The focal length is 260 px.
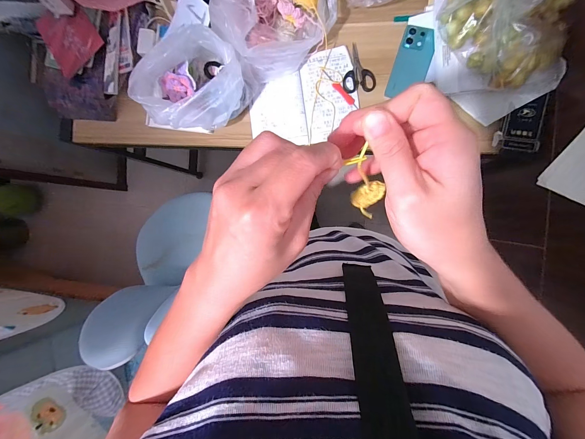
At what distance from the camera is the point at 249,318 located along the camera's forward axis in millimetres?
214

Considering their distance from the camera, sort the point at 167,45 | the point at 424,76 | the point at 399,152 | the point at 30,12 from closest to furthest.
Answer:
the point at 399,152 → the point at 167,45 → the point at 424,76 → the point at 30,12

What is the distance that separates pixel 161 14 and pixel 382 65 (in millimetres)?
597

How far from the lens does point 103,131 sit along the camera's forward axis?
0.722 m

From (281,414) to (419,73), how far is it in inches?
26.95

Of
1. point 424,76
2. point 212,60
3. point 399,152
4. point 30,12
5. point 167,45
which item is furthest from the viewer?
point 30,12

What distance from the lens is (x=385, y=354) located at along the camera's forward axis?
17.7 centimetres

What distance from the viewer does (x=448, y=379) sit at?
0.163 m

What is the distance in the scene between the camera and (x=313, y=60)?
60.7 cm

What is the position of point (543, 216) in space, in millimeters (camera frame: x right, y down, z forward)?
(505, -6, 512)

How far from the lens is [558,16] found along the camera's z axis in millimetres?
487

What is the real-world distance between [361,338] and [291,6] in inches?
25.97

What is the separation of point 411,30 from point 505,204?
1.468ft

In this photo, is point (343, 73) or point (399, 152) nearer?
point (399, 152)

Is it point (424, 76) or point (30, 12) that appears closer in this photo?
point (424, 76)

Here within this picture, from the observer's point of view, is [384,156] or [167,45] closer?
[384,156]

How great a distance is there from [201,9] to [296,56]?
0.260 meters

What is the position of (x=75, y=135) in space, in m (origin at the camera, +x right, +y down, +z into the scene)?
(-0.614, -0.237, 0.725)

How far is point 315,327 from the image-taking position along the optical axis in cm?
20.2

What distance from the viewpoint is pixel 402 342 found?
18.3 cm

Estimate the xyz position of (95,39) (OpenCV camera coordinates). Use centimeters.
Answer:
(-49.5, -45.3, 64.6)

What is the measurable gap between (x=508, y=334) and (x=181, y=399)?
256mm

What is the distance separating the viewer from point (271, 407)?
0.163 m
